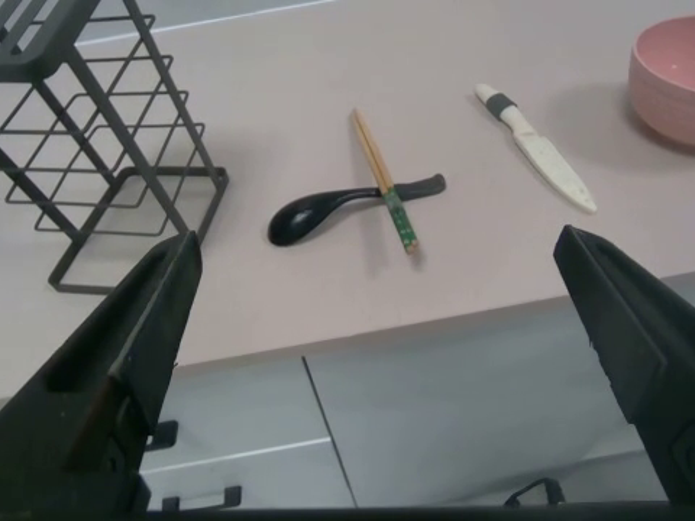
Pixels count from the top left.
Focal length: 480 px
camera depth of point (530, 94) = 21 in
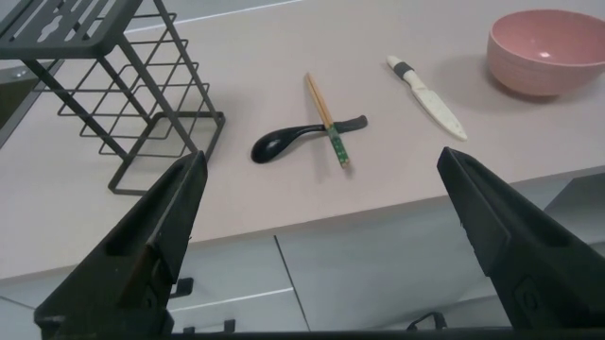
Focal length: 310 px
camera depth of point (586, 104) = 17 in
